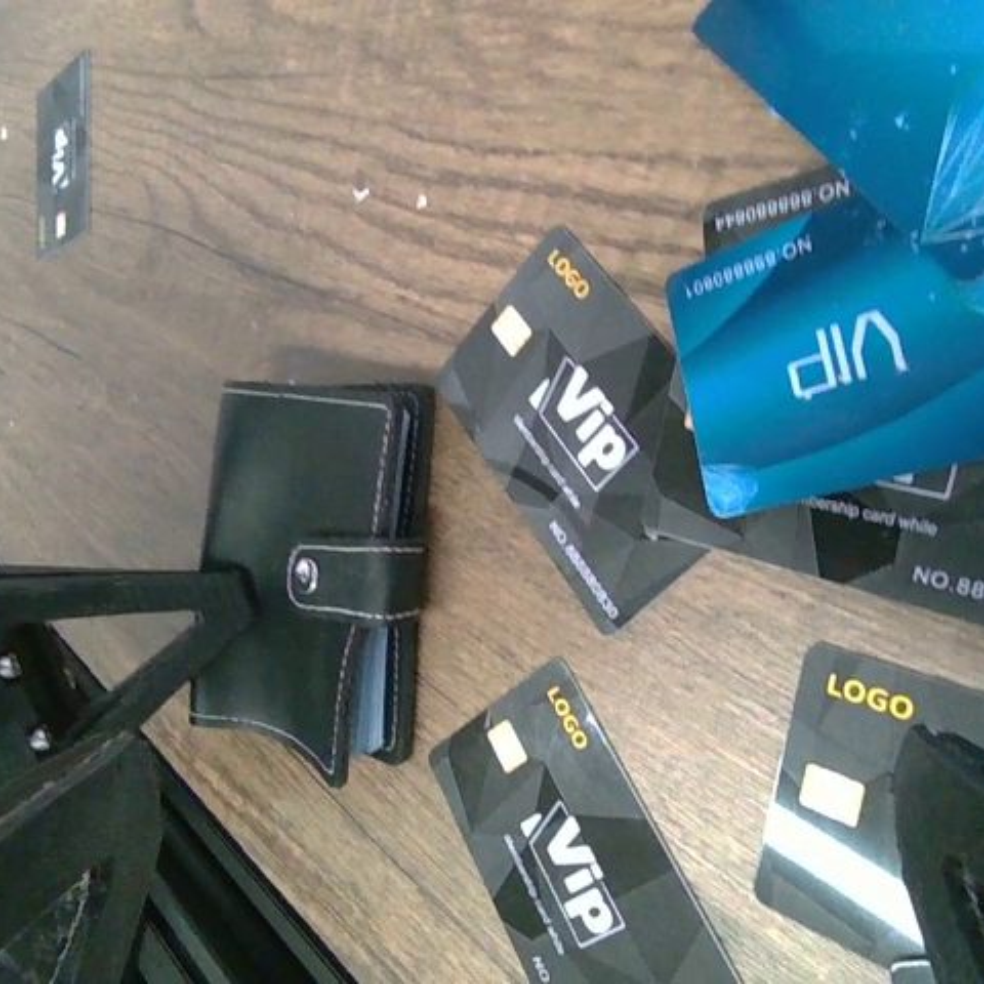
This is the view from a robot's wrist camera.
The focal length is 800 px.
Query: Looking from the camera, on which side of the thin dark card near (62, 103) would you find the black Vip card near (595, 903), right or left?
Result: right
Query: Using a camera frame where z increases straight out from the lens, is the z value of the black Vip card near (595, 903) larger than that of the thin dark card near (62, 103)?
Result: no
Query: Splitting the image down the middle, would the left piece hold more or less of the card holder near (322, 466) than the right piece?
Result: more
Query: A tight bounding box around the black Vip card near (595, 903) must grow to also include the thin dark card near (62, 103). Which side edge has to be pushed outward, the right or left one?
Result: left
